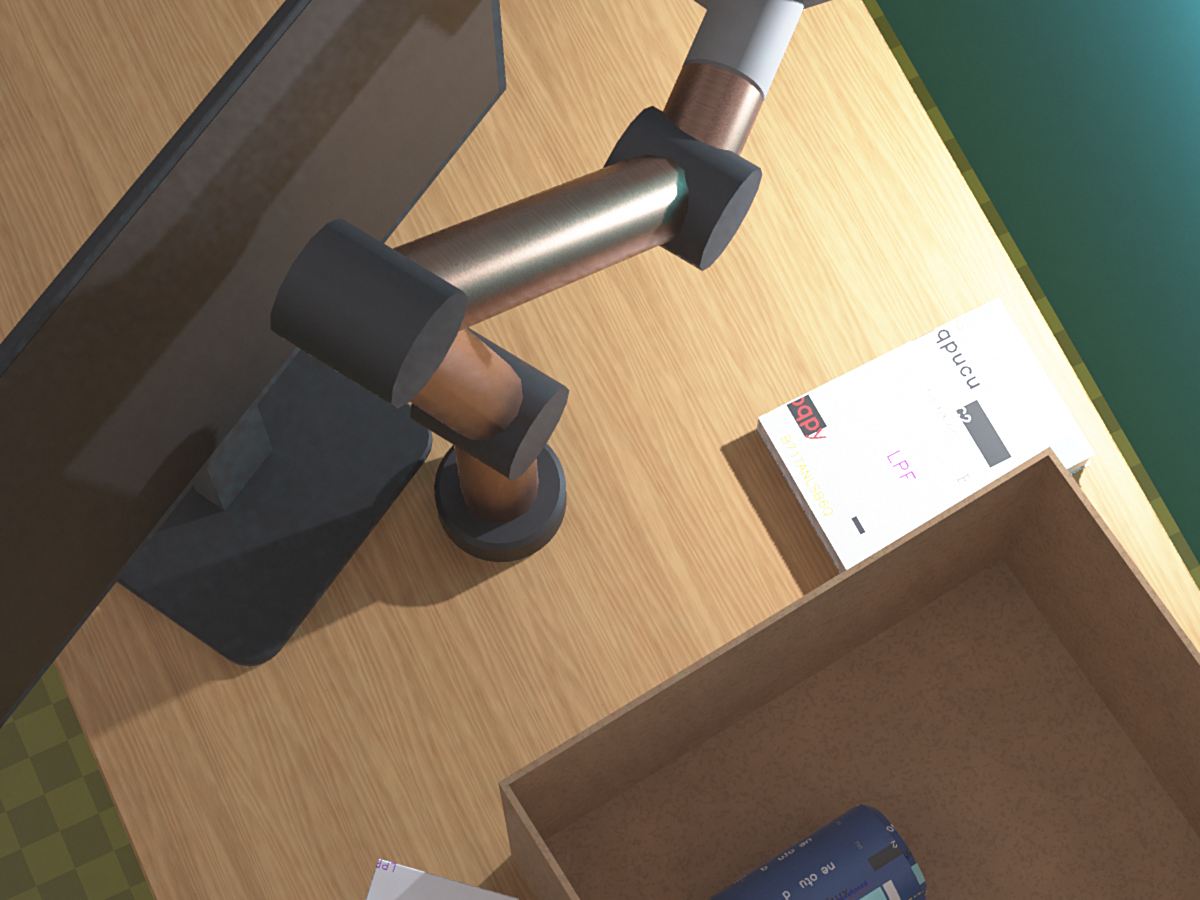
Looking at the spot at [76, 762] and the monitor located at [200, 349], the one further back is the spot at [76, 762].
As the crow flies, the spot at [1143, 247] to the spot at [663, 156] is 1.0 m.
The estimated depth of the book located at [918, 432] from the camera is 1.9 m.
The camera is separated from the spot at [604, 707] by 1.9 m.
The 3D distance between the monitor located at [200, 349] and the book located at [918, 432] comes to 0.5 m.
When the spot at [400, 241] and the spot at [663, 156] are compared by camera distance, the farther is the spot at [400, 241].
